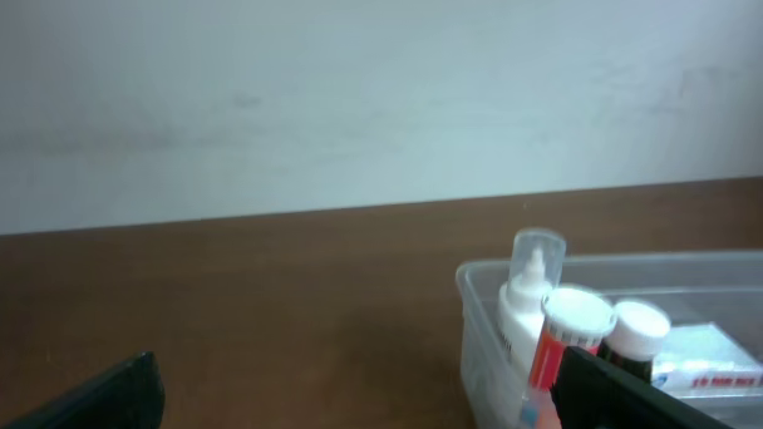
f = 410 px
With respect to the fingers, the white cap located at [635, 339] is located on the right.
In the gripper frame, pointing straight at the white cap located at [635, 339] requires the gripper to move down.
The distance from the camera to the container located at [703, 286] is 0.338 metres.
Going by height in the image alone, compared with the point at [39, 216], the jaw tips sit lower.
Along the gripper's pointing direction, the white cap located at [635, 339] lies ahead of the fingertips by 0.106 metres.
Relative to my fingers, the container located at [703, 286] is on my right.
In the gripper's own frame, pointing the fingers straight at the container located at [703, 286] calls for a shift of 0.285 metres to the right and 0.121 metres down.
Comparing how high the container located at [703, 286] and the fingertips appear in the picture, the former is higher.
